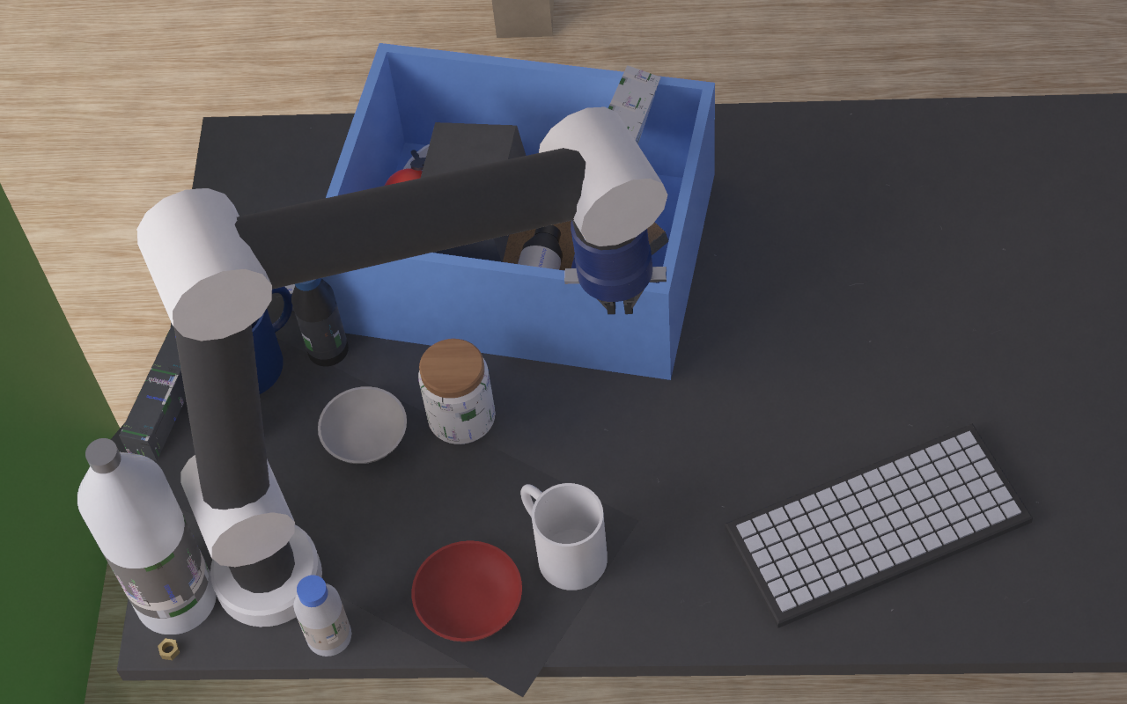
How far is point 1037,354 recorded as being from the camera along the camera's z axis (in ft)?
7.19

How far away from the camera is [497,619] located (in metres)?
2.04

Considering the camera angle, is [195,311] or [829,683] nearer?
[195,311]

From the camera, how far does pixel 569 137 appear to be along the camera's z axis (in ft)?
5.83

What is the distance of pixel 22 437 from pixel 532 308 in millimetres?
904

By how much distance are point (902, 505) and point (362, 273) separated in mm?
643

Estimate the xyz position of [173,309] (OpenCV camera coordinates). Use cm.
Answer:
(-32.2, -3.5, 159.5)

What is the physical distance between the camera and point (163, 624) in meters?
2.04

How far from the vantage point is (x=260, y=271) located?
161.0 centimetres

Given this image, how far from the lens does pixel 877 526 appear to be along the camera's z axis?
206.4 cm

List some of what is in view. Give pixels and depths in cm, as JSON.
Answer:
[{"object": "mug", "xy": [568, 524], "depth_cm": 209.0}]

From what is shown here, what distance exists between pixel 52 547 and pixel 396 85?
0.93 m

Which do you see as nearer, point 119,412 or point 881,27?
point 119,412

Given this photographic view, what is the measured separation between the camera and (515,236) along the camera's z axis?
2281 mm

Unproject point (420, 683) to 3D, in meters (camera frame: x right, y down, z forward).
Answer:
(-0.215, 0.498, 2.907)

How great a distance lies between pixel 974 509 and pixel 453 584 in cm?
56.2

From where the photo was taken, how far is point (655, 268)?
6.321 feet

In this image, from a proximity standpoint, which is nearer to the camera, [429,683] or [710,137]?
[710,137]
